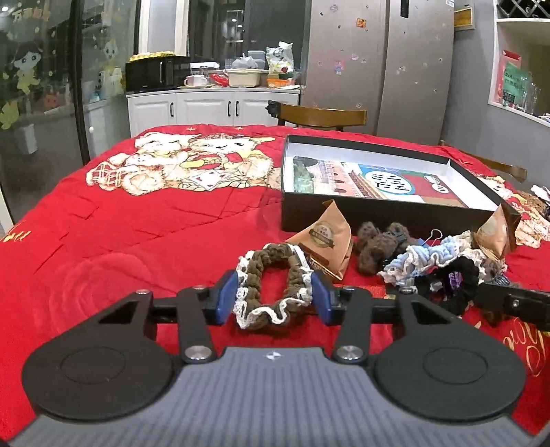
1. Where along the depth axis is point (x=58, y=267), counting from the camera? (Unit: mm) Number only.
171
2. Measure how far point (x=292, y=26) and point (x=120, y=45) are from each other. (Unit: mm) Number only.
1493
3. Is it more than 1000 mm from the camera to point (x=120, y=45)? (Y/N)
Y.
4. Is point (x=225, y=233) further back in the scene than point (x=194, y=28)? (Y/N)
N.
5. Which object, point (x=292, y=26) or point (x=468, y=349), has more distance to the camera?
point (x=292, y=26)
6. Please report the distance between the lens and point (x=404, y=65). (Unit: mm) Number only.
1185
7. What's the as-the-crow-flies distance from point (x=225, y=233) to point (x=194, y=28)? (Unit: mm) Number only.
2447
